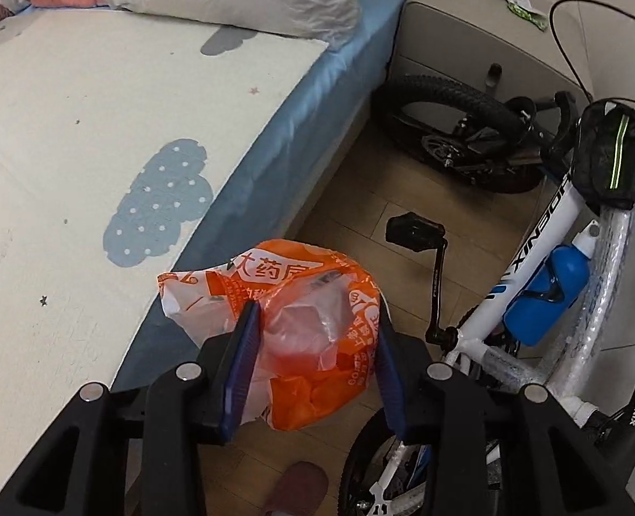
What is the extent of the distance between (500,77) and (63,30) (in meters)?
0.975

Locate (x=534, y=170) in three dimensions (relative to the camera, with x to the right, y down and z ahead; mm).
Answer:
(462, -174, 574)

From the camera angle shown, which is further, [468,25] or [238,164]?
[468,25]

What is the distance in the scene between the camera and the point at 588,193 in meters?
0.312

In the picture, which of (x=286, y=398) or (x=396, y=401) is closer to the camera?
(x=396, y=401)

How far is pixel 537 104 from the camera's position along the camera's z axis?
447 mm

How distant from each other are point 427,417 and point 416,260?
786mm

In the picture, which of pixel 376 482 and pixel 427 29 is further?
pixel 427 29

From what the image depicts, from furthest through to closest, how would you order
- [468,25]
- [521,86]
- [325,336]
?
[521,86]
[468,25]
[325,336]

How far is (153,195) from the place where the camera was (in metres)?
0.322

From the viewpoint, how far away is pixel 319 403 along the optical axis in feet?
0.360

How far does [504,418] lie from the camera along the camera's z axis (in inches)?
2.61

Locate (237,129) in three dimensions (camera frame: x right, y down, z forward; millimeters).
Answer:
(-90, -143, 346)

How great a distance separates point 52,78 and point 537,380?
0.915 m

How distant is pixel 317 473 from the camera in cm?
65.8

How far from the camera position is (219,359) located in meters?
0.088

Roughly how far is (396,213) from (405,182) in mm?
100

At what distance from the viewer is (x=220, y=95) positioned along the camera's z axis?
0.363 metres

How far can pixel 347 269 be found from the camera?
0.392 ft

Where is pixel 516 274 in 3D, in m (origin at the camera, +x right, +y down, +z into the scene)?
(0.296, 0.031, 0.430)

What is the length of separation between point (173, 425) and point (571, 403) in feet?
1.359

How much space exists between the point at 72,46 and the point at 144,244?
20.62 inches

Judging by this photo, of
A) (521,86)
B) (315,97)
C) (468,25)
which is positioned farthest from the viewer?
(521,86)
